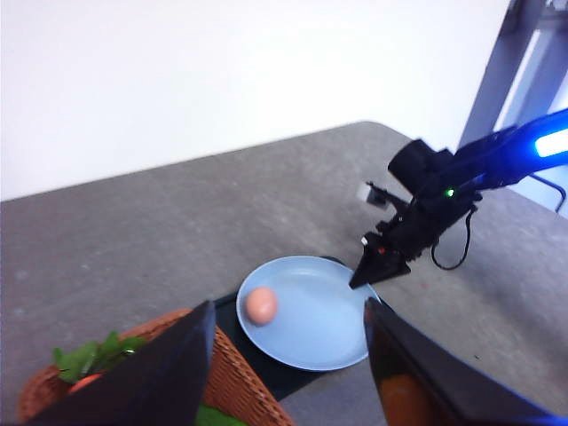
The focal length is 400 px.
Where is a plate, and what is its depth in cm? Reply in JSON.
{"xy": [319, 319], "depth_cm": 56.5}
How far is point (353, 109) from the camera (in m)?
1.161
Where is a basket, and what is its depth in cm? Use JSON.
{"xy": [226, 382], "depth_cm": 43.1}
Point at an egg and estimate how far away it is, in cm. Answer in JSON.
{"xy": [260, 304], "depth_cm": 53.4}
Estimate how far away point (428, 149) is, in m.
0.536
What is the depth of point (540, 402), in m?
0.513
